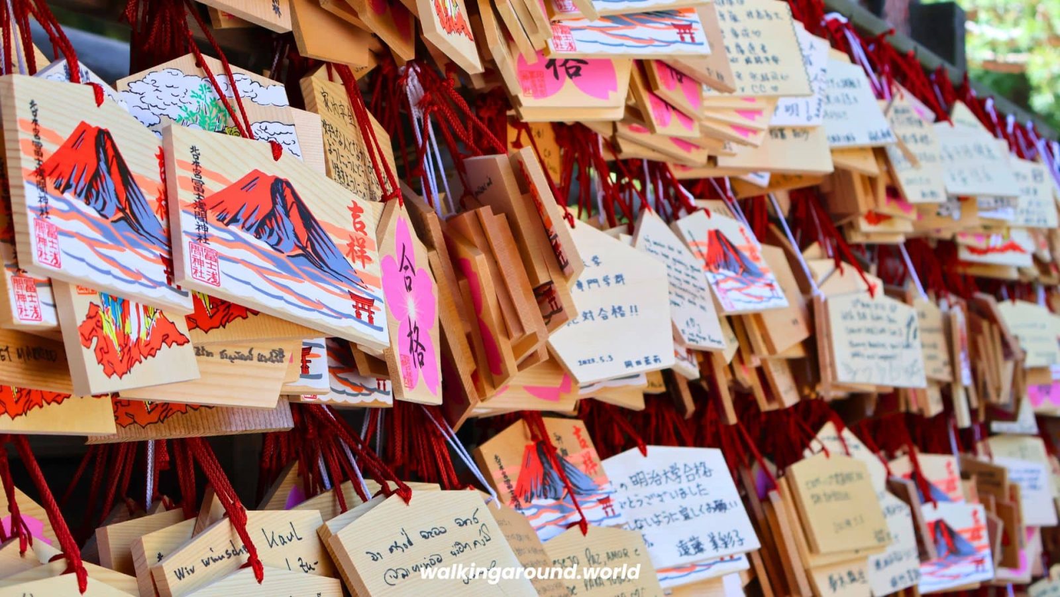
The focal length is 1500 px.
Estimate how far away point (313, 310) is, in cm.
74.9
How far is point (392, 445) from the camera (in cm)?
96.2
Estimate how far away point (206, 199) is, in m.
0.718
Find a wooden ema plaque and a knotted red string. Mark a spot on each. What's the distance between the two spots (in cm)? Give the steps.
Wooden ema plaque: at (273, 235), depth: about 74.6 cm
Knotted red string: at (52, 512), depth: about 73.2 cm
Difference in the image plane: about 17.2 cm
Depth difference = 74.6 - 73.2 = 1.4 cm
Total distance = sqrt(difference in the image plane^2 + depth difference^2) = sqrt(17.2^2 + 1.4^2) = 17.3 cm
